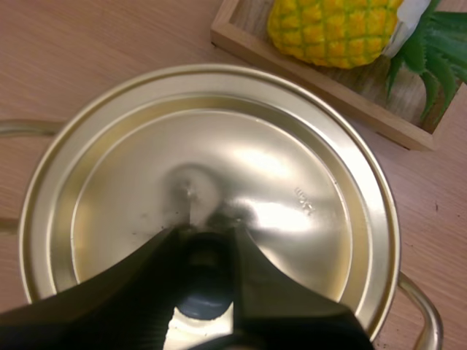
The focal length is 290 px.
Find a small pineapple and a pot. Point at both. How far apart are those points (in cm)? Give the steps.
Small pineapple: pixel (328, 33), depth ≈ 13.6 cm
Pot: pixel (263, 156), depth ≈ 13.2 cm
Gap in the image plane ≈ 6.8 cm
Depth gap = 13.6 - 13.2 = 0.4 cm
Straight-line distance = √(gap in the image plane² + depth gap²) = √(6.8² + 0.4²) = 6.8 cm
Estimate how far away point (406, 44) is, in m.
0.14
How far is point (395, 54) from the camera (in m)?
0.15
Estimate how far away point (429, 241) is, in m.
0.21
